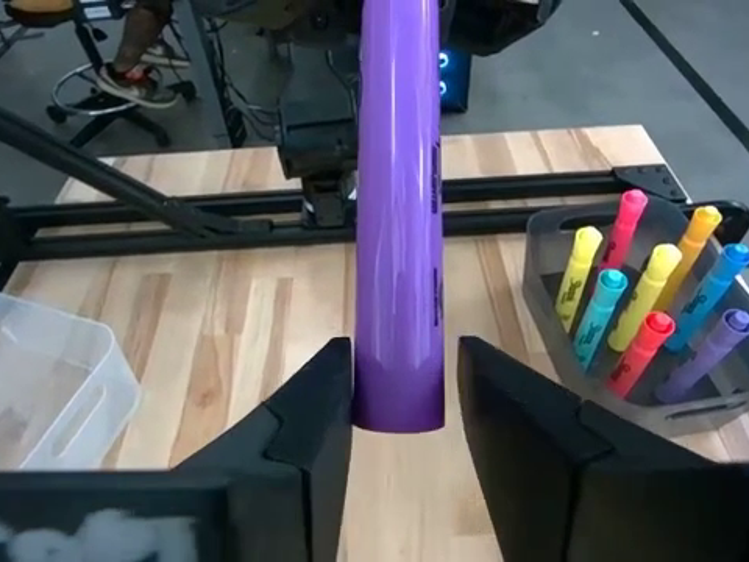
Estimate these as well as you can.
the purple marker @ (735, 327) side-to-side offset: Right by 0.22 m
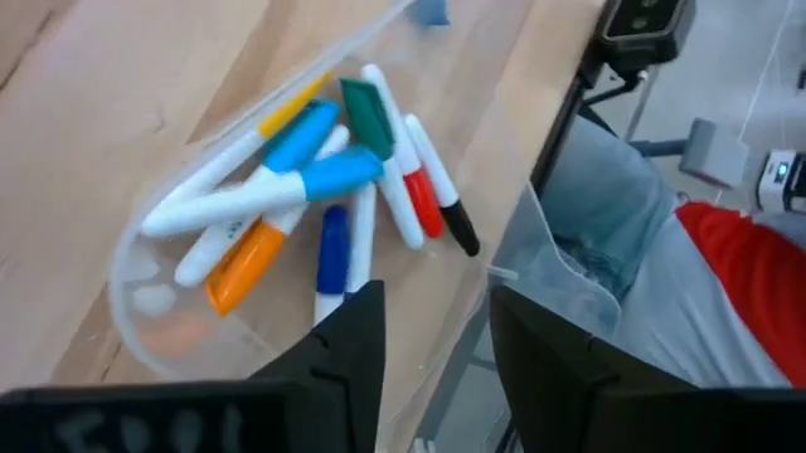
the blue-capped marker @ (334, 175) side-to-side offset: Left by 0.04 m
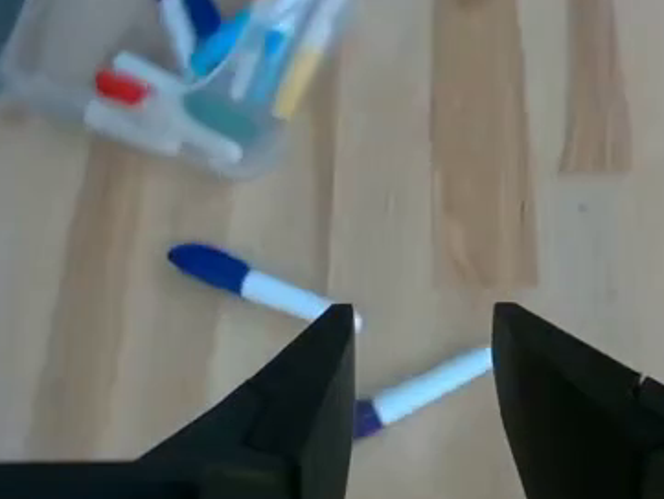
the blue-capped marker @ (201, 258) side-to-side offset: Left by 0.09 m
